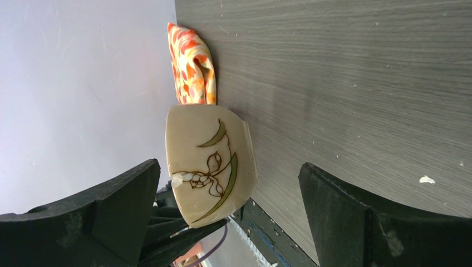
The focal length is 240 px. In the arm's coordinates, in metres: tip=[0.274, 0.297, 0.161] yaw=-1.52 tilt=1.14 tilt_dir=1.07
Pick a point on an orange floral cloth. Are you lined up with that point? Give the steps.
Orange floral cloth: pixel (192, 65)
Going straight down, the gripper lands at: (372, 127)
Offset right in the image ≈ -0.312 m
Offset up in the image ≈ 0.031 m
Image right, in the arm's axes = (cos(yaw), sin(yaw)) = (cos(-1.52), sin(-1.52)) = (0.051, -0.999)
Image up, in the arm's axes = (-sin(yaw), cos(yaw)) = (0.999, 0.051)
Move = offset right × image right + offset up × image up = -0.312 × (0.051, -0.999) + 0.031 × (0.999, 0.051) = (0.015, 0.313) m
Target = tip + move = (0.274, 0.297) + (0.015, 0.313) = (0.289, 0.610) m
Distance to move = √(0.015² + 0.313²) = 0.313 m
Lined up (within 0.02 m)? 0.313 ≥ 0.02, so no
